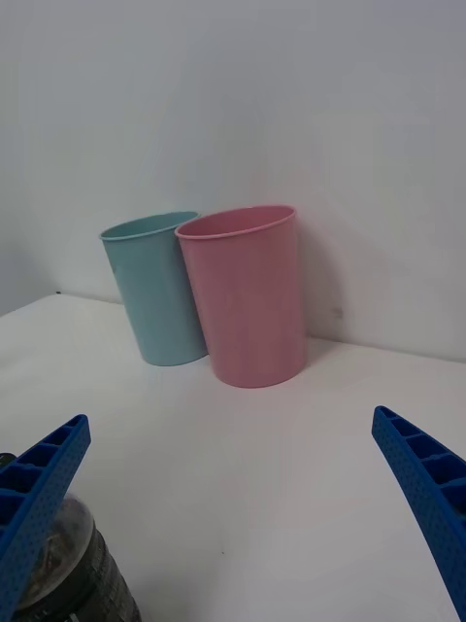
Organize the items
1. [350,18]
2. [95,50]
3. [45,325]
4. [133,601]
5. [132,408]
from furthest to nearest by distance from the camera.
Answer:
1. [45,325]
2. [95,50]
3. [132,408]
4. [350,18]
5. [133,601]

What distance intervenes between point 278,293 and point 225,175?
0.763 ft

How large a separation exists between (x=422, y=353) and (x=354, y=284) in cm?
13.5

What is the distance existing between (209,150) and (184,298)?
237mm

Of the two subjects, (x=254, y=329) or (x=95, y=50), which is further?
(x=95, y=50)

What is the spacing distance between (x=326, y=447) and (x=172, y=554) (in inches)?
7.38

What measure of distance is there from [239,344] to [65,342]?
455 mm

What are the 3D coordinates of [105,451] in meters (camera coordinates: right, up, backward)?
(-0.153, -0.171, -0.471)

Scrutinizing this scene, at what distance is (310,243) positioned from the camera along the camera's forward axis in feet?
1.852

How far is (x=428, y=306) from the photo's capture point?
1.651ft

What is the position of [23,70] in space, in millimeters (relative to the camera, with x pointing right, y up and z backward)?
(-424, 503, -779)

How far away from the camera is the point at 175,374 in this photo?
605 millimetres

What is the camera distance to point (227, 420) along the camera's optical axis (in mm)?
484

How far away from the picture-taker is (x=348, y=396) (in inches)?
19.05

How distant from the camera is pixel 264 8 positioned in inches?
18.08

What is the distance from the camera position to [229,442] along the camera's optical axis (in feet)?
1.467

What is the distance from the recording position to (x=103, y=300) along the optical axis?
3.261ft

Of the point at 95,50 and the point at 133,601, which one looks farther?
the point at 95,50

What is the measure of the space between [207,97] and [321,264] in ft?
0.980

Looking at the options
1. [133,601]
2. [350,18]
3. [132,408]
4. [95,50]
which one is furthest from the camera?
[95,50]

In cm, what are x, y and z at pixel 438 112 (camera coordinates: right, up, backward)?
(22.5, 21.7, -40.5)

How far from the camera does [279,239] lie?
456 millimetres

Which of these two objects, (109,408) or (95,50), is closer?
(109,408)
